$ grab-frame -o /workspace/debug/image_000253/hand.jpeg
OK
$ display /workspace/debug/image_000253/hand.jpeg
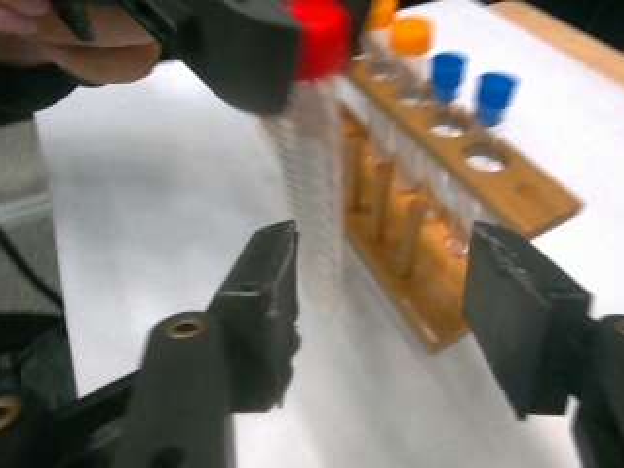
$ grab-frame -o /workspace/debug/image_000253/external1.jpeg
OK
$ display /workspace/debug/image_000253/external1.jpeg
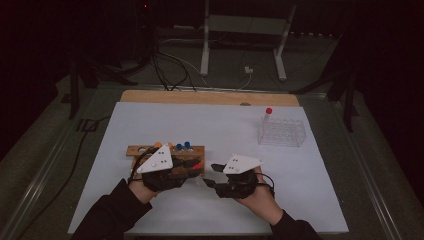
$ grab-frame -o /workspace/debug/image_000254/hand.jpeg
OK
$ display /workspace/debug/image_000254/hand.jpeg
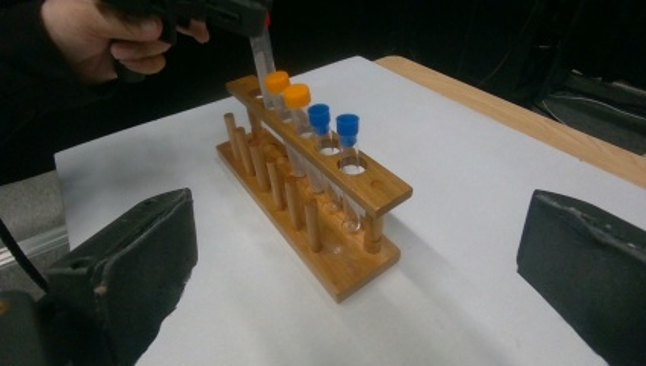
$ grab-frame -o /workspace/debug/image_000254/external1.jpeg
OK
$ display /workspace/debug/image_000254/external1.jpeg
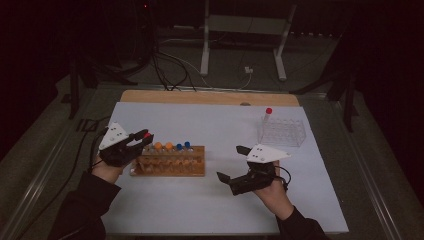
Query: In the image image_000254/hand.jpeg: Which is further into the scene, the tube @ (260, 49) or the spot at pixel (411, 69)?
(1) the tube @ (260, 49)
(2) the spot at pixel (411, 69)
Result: 2
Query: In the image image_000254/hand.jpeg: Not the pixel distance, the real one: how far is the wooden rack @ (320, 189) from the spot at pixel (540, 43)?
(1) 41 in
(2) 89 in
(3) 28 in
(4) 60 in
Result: 4
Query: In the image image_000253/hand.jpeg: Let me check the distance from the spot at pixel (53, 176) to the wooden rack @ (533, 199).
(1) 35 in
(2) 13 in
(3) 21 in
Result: 2
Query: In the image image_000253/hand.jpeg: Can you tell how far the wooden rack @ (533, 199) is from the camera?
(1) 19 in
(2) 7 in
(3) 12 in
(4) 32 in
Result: 2
